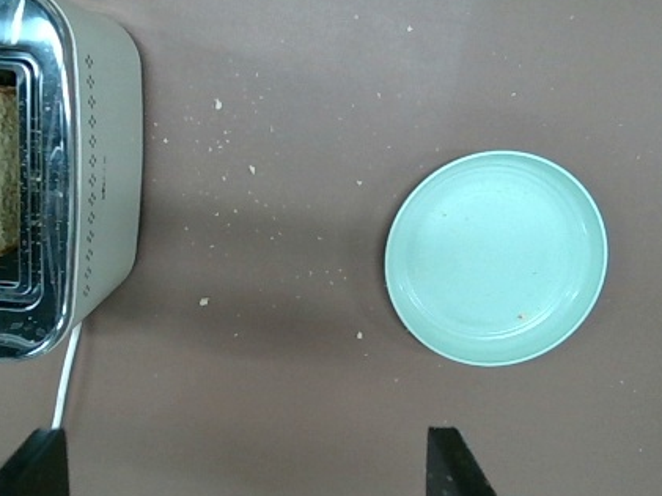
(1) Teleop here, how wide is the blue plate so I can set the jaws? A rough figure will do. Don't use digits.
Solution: Twenty centimetres
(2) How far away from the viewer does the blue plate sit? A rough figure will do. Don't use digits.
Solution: Fifty-six centimetres
